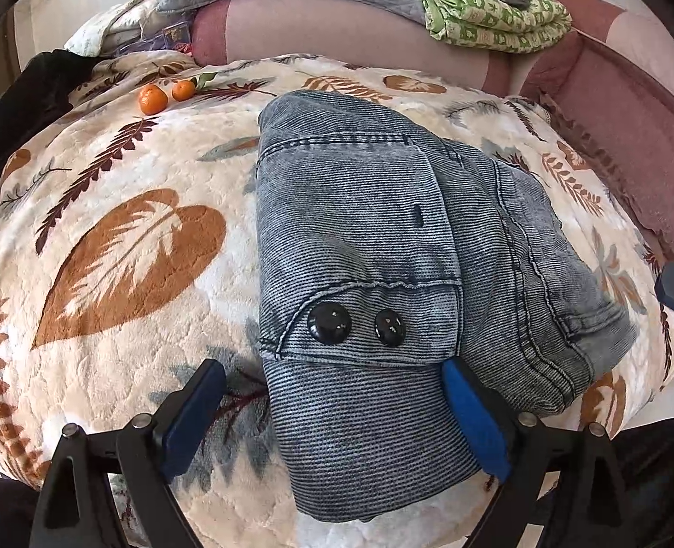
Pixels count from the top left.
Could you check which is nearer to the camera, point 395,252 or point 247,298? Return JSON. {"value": "point 395,252"}
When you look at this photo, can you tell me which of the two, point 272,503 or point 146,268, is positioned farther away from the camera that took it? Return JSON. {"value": "point 146,268"}
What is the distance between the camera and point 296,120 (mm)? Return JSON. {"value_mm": 141}
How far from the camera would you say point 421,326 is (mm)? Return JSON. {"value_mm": 104}
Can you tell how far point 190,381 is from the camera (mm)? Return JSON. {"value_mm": 88}
